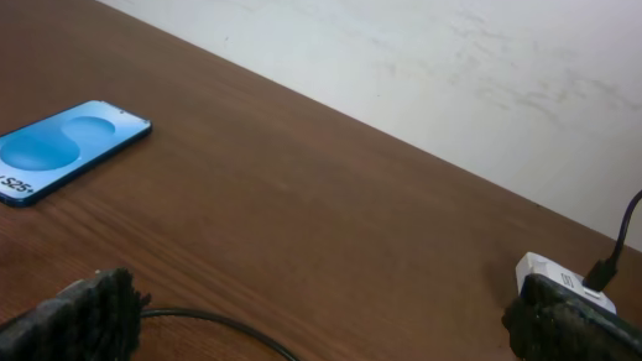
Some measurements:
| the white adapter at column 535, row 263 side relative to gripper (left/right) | right |
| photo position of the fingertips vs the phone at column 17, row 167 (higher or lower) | lower |
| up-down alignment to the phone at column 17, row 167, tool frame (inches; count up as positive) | -3.0 |
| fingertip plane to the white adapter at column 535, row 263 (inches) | 9.2 |
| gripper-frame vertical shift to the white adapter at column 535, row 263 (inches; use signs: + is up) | -7.7 |
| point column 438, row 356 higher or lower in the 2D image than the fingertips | lower |
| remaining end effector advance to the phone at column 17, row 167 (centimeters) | 20.3 |
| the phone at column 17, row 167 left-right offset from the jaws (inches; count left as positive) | 9.7 |
